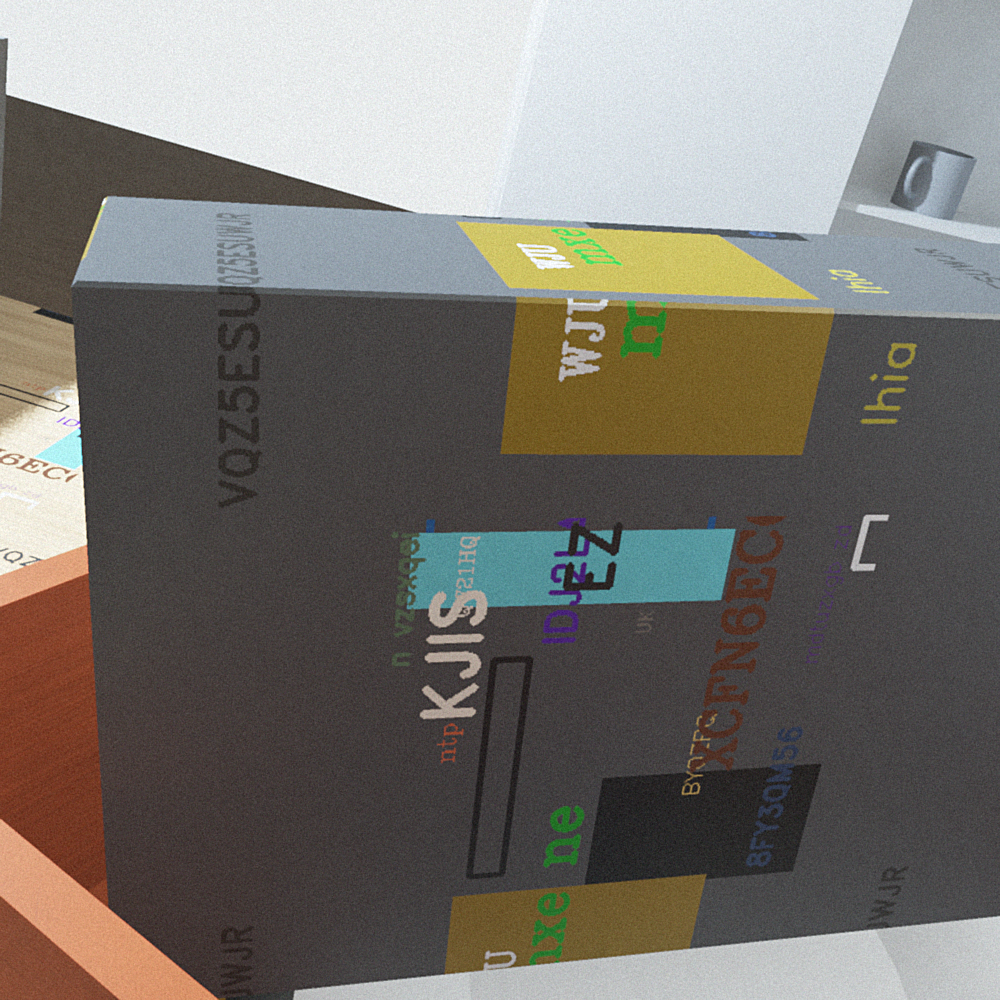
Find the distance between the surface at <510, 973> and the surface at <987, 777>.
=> Approx. 123 mm.
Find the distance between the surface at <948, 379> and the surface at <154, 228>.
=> Approx. 148 mm.
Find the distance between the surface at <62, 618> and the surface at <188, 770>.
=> Approx. 89 mm.
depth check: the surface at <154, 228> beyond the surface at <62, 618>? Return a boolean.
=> False
